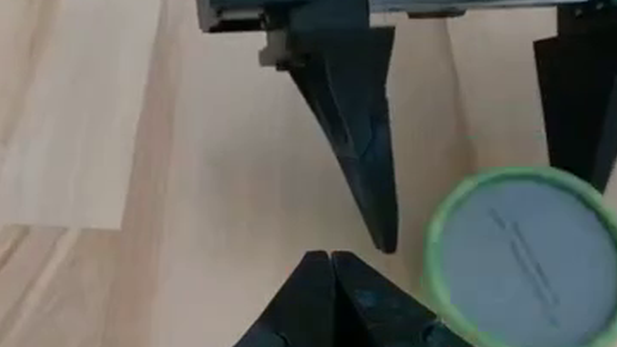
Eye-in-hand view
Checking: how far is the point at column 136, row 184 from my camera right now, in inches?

8.1 inches.

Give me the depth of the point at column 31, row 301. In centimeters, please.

17.7 centimeters.

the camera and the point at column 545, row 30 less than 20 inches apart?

Yes.

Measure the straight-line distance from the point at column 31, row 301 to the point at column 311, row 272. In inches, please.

5.0 inches.

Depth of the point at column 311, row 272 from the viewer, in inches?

3.7 inches.

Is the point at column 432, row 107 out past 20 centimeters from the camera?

Yes.

